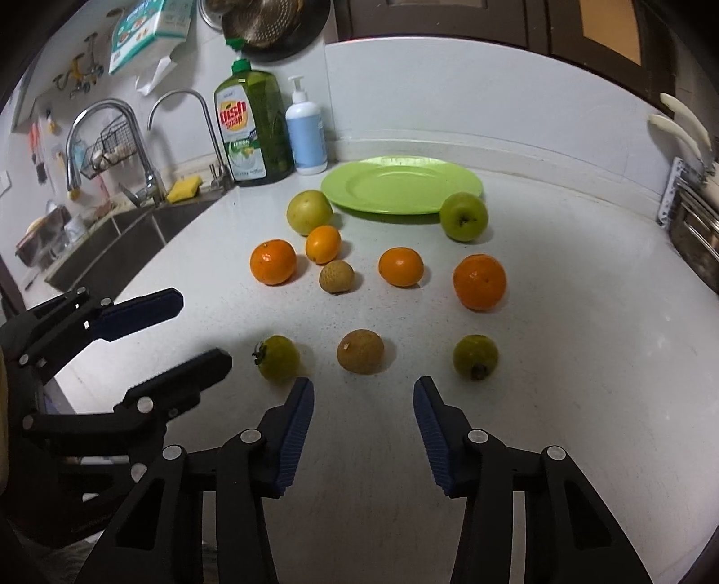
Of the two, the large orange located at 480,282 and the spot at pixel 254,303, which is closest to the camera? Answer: The large orange located at 480,282
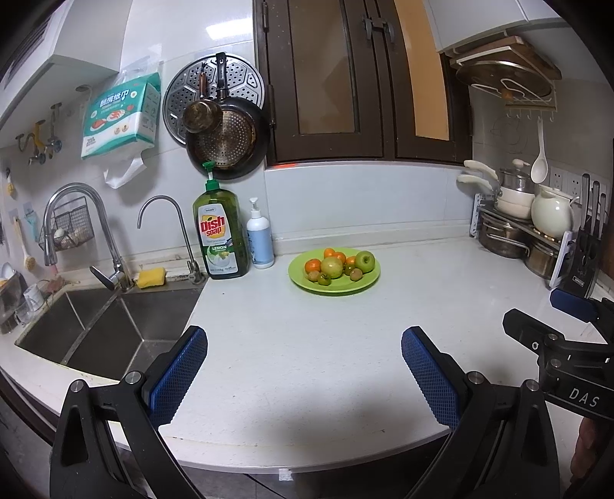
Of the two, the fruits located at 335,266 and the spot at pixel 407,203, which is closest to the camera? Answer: The fruits located at 335,266
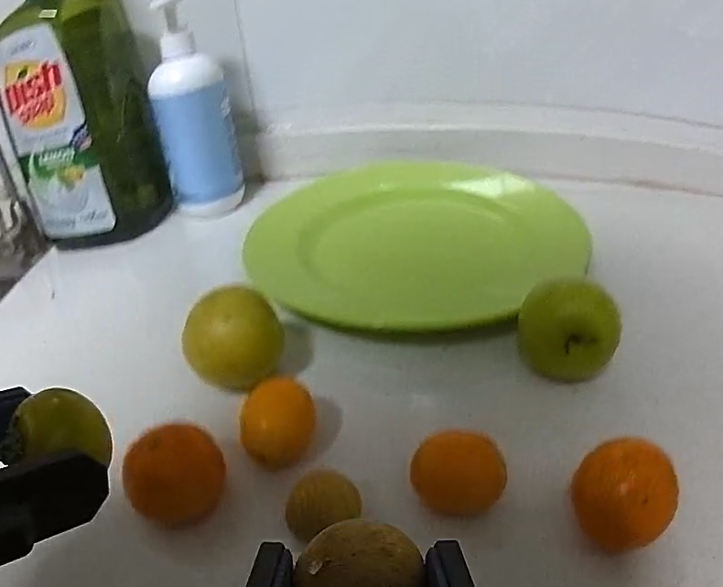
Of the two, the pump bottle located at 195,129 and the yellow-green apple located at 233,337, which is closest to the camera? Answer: The yellow-green apple
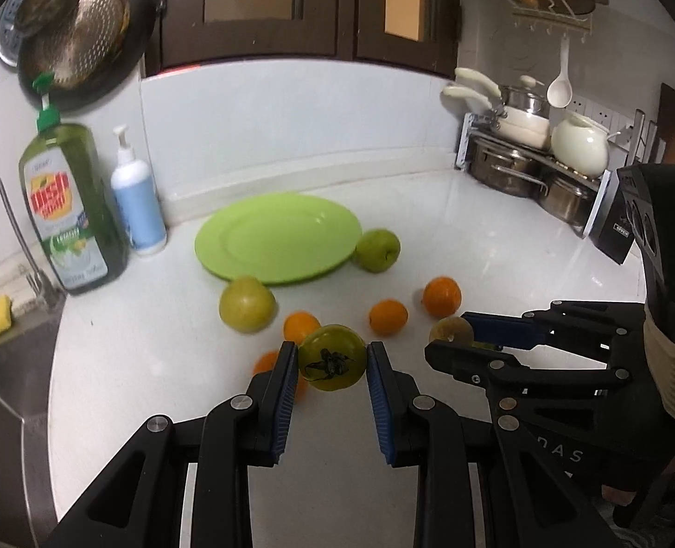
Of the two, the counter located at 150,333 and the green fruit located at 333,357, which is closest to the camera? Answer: The green fruit
